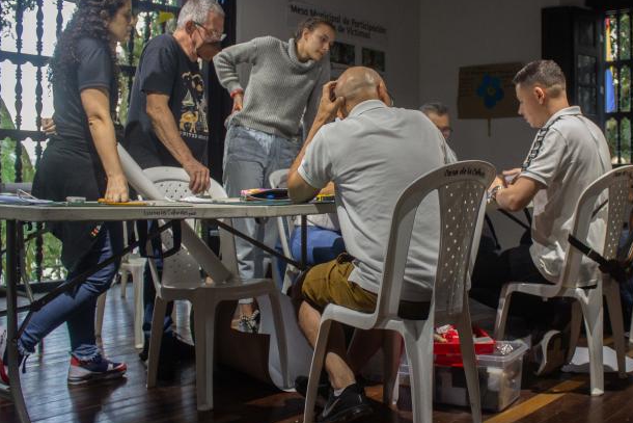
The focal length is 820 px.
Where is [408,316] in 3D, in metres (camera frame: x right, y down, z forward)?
(0.28, 0.32, 2.46)

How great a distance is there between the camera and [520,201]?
312cm

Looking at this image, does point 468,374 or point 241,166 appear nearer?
point 468,374

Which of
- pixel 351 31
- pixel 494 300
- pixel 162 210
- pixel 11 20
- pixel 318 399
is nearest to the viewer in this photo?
pixel 162 210

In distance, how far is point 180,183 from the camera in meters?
3.48

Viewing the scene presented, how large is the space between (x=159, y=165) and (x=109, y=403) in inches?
42.5

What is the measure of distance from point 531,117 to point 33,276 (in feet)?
13.5

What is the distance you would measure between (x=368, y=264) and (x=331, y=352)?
0.38m

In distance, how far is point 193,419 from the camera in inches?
113

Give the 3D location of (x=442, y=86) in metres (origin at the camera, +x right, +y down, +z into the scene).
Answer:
(1.35, -1.33, 8.63)

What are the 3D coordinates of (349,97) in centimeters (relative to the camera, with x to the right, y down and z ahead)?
(11, -37, 267)

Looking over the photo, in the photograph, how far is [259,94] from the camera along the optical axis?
4385 mm

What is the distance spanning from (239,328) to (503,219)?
5253mm

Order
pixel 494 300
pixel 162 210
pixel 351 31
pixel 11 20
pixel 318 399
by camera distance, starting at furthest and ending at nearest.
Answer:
pixel 351 31, pixel 11 20, pixel 494 300, pixel 318 399, pixel 162 210

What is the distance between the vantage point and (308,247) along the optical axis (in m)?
3.94

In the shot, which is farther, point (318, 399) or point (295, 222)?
point (295, 222)

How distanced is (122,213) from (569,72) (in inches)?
239

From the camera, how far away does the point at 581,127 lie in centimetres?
321

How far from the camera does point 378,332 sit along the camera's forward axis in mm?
2916

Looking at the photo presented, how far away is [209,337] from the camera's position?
116 inches

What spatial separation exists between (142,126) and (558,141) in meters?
1.78

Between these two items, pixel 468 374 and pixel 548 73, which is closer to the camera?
pixel 468 374

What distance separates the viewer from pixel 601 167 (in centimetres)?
324
